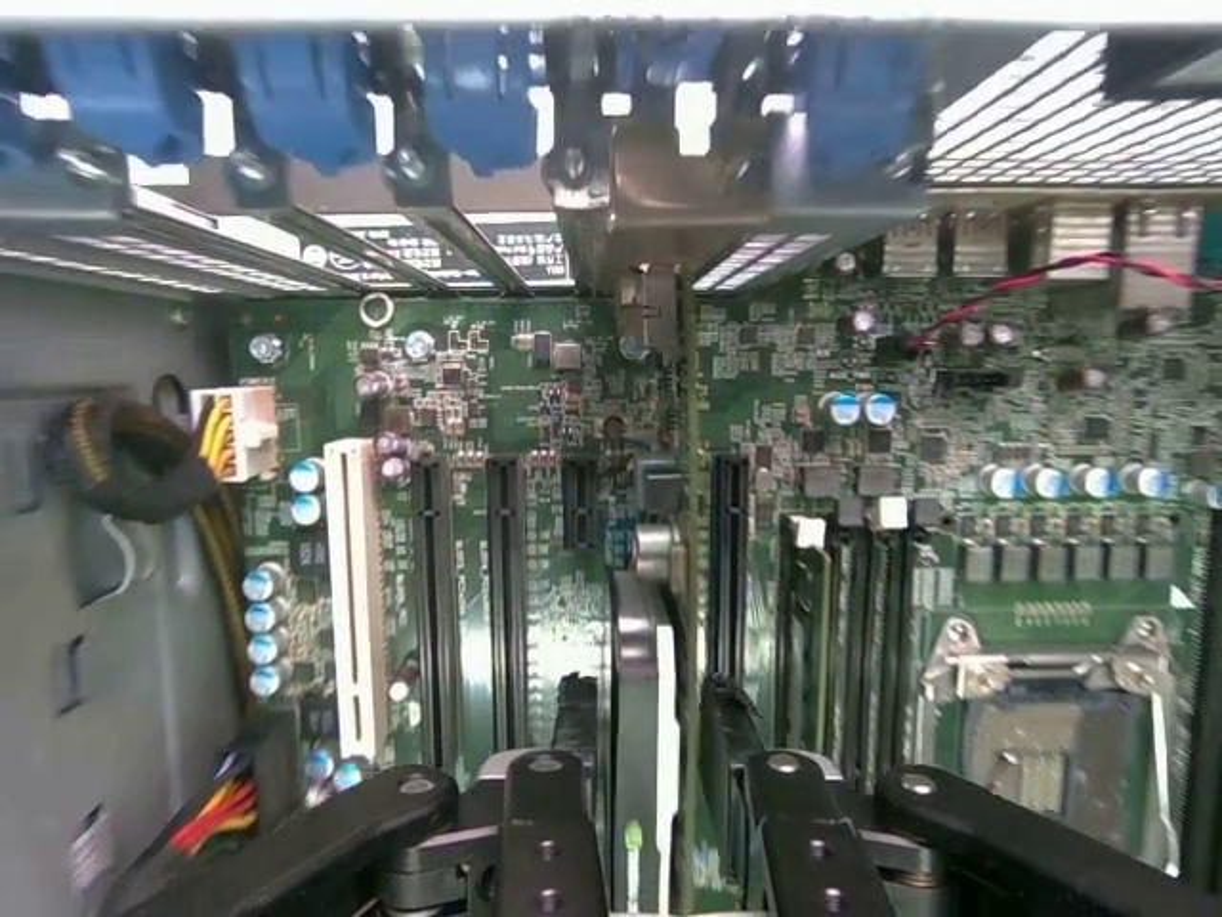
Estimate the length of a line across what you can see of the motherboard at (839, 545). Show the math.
Actual size ≈ 27.3 cm
Endpoints: (242, 497), (1201, 575)
Size in the image = √((1201 - 242)² + (575 - 497)²) = 962 px
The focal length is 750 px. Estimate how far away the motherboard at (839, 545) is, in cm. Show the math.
Distance from the camera = focal length · actual size / size in the image = 750 · 27.3 / 962 = 21.3 cm
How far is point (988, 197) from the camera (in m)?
0.170
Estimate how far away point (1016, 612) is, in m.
0.214
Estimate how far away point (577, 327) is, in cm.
20.3
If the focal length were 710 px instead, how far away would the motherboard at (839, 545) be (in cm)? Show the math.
Distance from the camera = focal length · actual size / size in the image = 710 · 27.3 / 962 = 20.1 cm
